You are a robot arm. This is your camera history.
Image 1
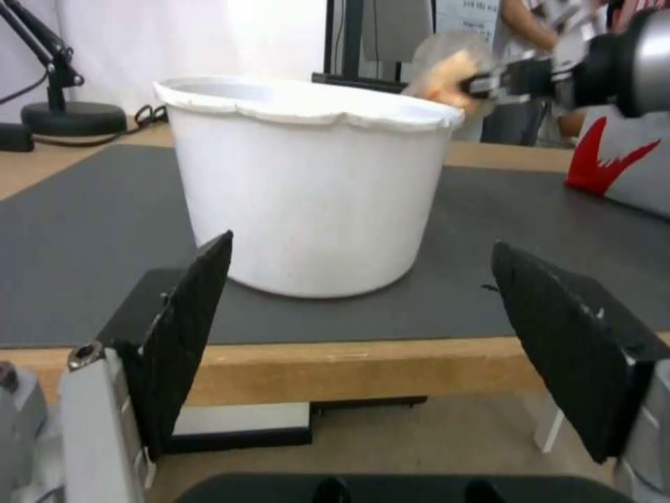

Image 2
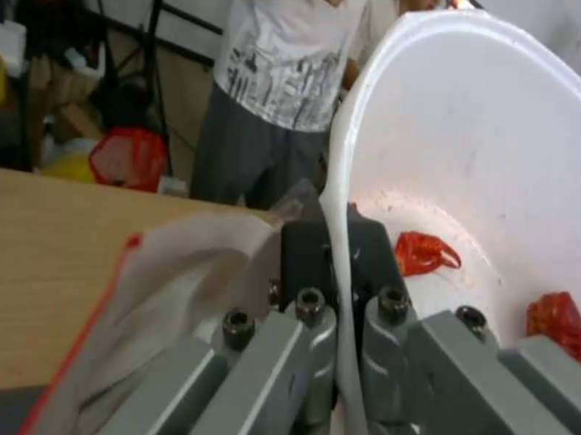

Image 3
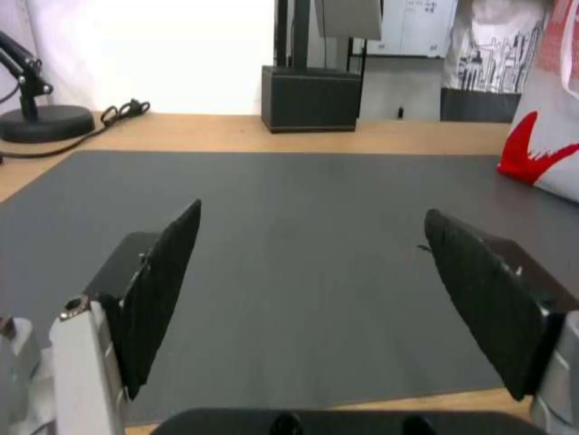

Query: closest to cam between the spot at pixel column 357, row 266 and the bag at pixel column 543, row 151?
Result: The spot at pixel column 357, row 266
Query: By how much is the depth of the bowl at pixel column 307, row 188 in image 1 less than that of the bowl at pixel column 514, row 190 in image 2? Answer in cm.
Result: 3.6 centimeters
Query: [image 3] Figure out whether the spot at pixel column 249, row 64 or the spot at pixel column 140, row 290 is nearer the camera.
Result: The spot at pixel column 140, row 290
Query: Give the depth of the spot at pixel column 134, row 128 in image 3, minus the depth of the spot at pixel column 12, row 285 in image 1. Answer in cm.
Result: 39.8 centimeters
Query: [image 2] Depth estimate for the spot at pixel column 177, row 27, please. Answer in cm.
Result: 260.5 centimeters
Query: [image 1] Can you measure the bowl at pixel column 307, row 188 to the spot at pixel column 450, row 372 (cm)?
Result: 12.1 centimeters
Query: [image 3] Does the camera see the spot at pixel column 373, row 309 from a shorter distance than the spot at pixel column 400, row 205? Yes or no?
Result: Yes
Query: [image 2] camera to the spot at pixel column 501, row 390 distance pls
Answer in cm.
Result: 6.9 centimeters
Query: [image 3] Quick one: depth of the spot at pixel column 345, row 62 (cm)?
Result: 277.2 centimeters
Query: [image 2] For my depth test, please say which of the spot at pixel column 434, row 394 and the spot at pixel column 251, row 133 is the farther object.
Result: The spot at pixel column 251, row 133
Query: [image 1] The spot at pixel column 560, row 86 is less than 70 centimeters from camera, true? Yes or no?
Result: Yes
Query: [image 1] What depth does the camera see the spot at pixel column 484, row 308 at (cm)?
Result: 23.8 centimeters
